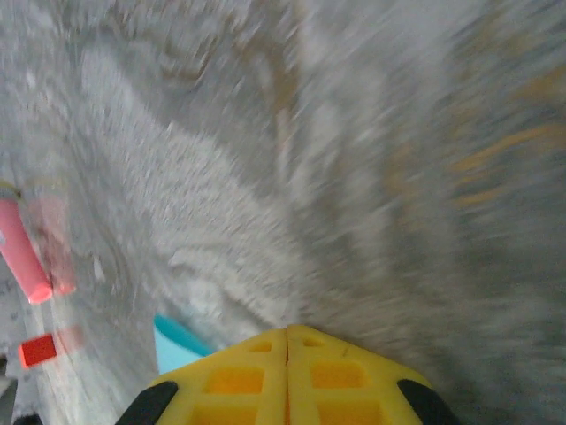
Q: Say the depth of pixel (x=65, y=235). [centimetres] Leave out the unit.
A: 27.8
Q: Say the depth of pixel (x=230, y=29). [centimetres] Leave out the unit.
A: 9.6
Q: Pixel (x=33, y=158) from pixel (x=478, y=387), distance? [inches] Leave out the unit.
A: 15.4
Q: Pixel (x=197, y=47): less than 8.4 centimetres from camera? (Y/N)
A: N.
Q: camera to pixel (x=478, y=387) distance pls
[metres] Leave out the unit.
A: 0.063
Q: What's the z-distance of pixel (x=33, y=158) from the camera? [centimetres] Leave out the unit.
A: 32.6
